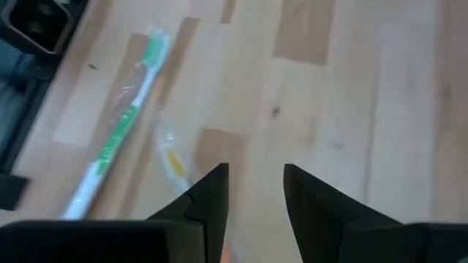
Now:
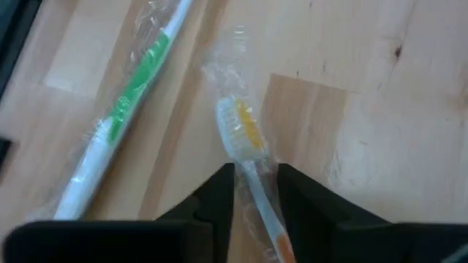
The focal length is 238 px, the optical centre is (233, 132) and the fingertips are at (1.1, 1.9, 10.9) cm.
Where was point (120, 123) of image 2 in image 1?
[105, 164]
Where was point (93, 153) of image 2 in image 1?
[88, 183]
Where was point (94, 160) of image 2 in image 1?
[88, 188]
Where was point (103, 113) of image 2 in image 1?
[93, 157]
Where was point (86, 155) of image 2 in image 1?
[83, 185]
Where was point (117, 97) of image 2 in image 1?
[102, 147]
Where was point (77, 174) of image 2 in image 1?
[76, 198]
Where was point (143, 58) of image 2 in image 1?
[119, 121]
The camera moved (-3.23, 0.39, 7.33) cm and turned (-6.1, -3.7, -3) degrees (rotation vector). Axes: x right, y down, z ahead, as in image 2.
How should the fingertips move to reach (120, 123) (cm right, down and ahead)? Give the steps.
Match in image 1: (105, 164)
Lens distortion: small
With the camera's turn undone = (105, 164) rotated by (6.1, 3.7, 3) degrees = (124, 132)
Parallax in y = 132 - 123 = 9 px, too small to triangulate
Depth ≈ 11.5 cm
Right of the camera = (x - centre x) × depth / focal length = (120 - 233) × 11.5 / 238 = -5.5 cm
Down from the camera = (y - centre y) × depth / focal length = (123 - 132) × 11.5 / 238 = -0.4 cm
From the fingertips = (right, down, depth) - fingertips = (-5.5, -0.4, 11.5) - (1.1, 1.9, 10.9) = (-6.6, -2.3, 0.6) cm
Would closing now pinch that exact spot? no
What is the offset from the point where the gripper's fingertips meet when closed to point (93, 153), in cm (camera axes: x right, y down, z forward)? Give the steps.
Match in image 1: (88, 183)
Lens distortion: small, but the point shifts too little to triangulate reliably
Depth ≈ 11.4 cm
Right of the camera = (x - centre x) × depth / focal length = (93 - 233) × 11.4 / 238 = -6.7 cm
Down from the camera = (y - centre y) × depth / focal length = (153 - 132) × 11.4 / 238 = 1.0 cm
From the fingertips = (right, down, depth) - fingertips = (-6.7, 1.0, 11.4) - (1.1, 1.9, 10.9) = (-7.8, -0.9, 0.5) cm
Would closing now pinch that exact spot? no
